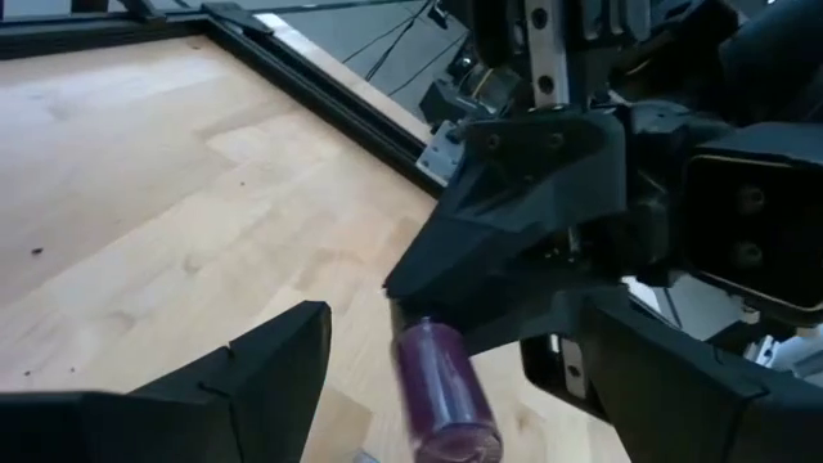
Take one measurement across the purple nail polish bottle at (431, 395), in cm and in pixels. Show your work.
True span ≈ 1.6 cm
Edge pixels: (404, 401), (481, 386)
Apparent span = √((481 - 404)² + (401 - 386)²) = 78 px
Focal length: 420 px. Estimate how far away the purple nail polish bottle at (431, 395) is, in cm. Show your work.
Depth = focal length · true span / apparent span = 420 · 1.6 / 78 = 8.6 cm
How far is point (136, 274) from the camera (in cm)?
23.8
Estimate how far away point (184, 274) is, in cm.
25.4
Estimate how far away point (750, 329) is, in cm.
48.4
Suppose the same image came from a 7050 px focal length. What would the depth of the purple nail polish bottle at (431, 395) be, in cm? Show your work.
Depth = focal length · true span / apparent span = 7050 · 1.6 / 78 = 144.6 cm
